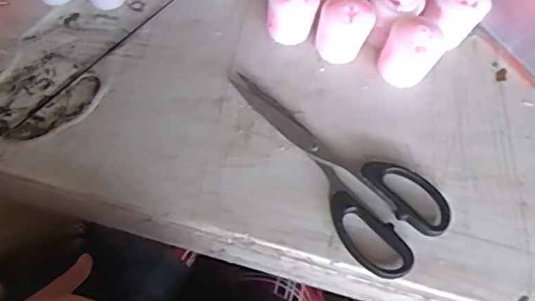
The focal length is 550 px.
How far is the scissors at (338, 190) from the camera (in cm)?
38.4
